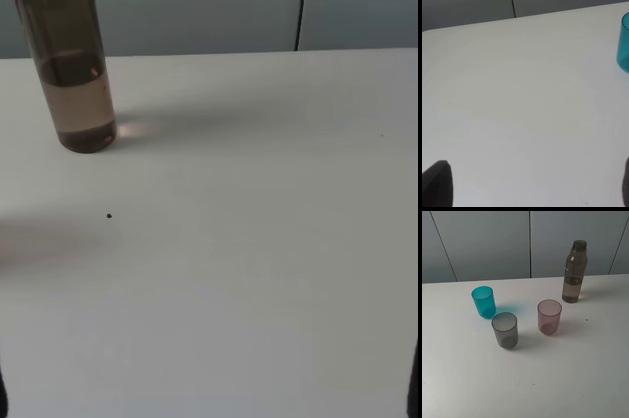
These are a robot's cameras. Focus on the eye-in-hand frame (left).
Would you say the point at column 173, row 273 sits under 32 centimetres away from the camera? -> No
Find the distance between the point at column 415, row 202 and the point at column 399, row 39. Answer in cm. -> The distance is about 32.6 centimetres.
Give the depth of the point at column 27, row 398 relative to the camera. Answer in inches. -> I'd say 13.8 inches.
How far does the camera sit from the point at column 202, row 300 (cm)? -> About 40.2 centimetres.
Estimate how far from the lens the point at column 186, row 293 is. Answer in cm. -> It's roughly 40.6 centimetres from the lens.
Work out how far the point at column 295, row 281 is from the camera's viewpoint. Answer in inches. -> Depth: 16.3 inches.
